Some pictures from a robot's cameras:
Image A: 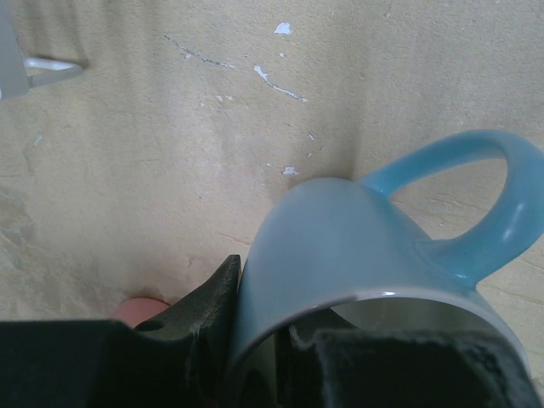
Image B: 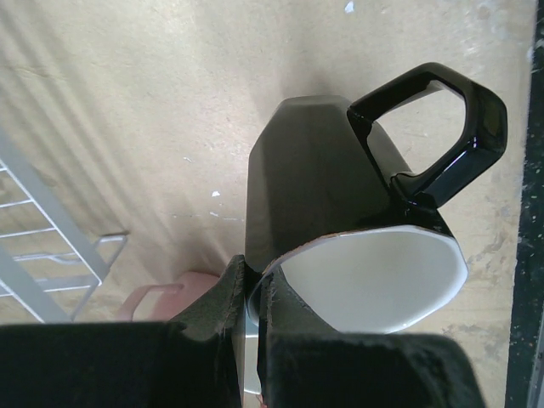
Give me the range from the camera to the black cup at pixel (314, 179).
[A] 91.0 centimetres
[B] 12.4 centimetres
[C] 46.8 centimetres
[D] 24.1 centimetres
[B] 12.4 centimetres
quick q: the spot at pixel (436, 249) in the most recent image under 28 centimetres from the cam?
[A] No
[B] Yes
[B] Yes
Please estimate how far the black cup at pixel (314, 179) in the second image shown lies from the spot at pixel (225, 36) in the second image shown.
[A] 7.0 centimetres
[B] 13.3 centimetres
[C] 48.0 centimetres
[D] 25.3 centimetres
[B] 13.3 centimetres
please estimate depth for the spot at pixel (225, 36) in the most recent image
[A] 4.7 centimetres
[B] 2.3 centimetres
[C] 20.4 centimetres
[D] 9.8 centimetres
[C] 20.4 centimetres
